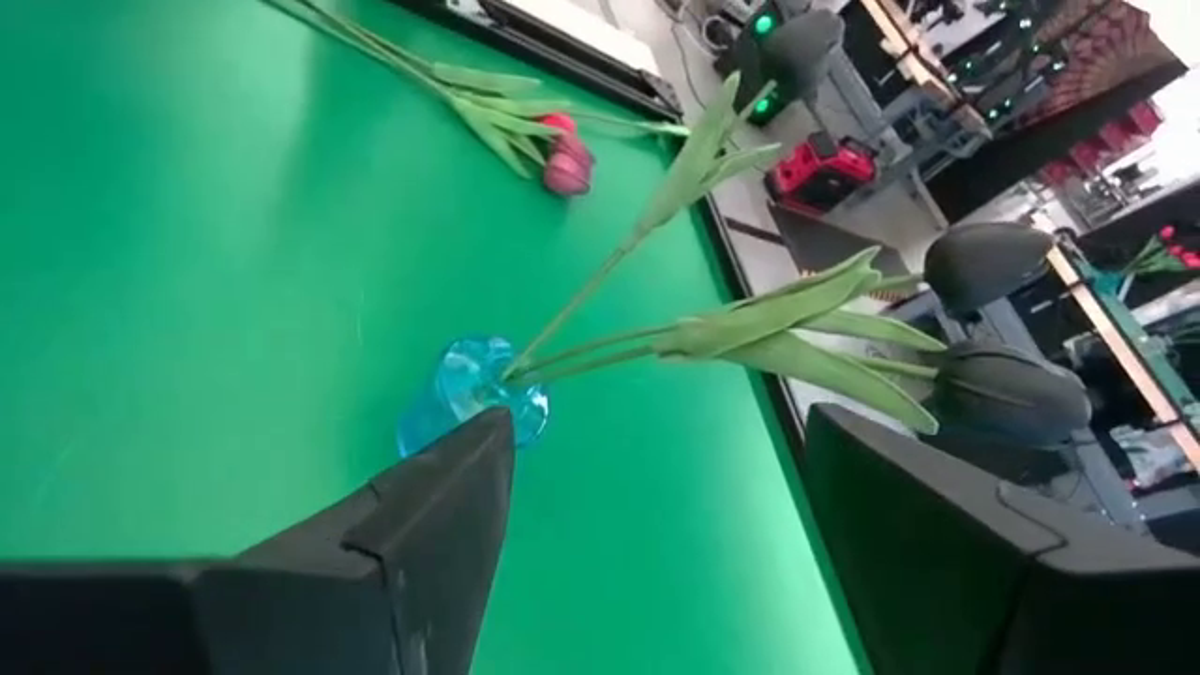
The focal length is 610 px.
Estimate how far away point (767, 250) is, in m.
2.79
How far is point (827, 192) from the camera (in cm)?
320.0
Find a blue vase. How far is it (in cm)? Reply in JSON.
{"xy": [464, 390], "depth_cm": 31.4}
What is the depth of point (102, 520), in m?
0.27
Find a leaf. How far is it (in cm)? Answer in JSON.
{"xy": [844, 321], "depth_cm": 23.6}
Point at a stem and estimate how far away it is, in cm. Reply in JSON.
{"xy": [544, 377], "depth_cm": 31.5}
